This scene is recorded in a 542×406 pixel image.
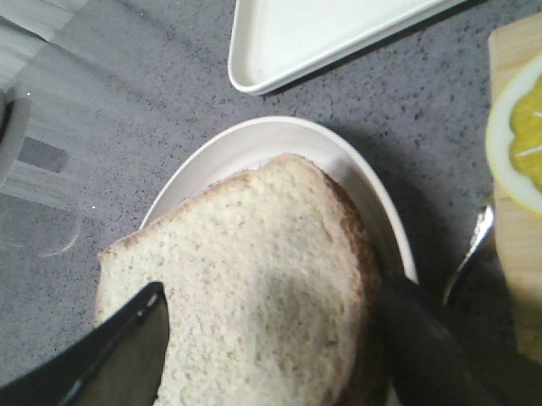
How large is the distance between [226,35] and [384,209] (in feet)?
0.709

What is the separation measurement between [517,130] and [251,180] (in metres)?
0.085

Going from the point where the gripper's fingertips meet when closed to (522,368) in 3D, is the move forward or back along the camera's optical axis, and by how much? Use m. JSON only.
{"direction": "back", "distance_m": 0.049}

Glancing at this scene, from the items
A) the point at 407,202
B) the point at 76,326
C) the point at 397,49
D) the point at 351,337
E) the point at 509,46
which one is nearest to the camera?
the point at 351,337

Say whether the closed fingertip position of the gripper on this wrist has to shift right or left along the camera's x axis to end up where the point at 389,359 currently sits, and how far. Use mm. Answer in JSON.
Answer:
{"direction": "right", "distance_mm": 28}

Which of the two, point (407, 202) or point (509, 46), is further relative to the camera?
point (407, 202)

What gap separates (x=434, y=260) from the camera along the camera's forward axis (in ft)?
0.482

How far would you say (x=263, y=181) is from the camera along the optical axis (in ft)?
0.491

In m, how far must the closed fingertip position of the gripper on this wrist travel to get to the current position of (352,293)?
0.022

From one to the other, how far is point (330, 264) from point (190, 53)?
0.255 metres

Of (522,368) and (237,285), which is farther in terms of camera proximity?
(237,285)

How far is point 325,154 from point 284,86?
0.080m

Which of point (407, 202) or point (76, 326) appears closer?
point (407, 202)

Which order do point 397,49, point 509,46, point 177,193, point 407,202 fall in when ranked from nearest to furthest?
point 509,46
point 407,202
point 397,49
point 177,193

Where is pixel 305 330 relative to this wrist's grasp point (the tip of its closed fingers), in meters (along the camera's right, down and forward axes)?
(0.008, 0.009, 0.009)

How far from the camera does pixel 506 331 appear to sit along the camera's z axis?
123mm

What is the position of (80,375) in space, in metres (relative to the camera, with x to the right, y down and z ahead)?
(-0.032, 0.031, 0.071)

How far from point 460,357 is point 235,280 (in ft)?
0.283

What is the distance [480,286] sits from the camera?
13.3 cm

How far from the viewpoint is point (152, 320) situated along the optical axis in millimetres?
97

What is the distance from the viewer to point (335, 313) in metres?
0.122

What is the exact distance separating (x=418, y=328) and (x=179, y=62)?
0.305 metres

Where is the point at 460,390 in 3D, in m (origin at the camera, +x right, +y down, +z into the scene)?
(0.032, 0.033, 0.070)

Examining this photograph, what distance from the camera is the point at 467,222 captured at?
0.471ft

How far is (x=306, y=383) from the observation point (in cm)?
12.0

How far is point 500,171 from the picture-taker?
12.4 cm

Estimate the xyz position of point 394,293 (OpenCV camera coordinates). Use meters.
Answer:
(0.030, 0.024, 0.101)
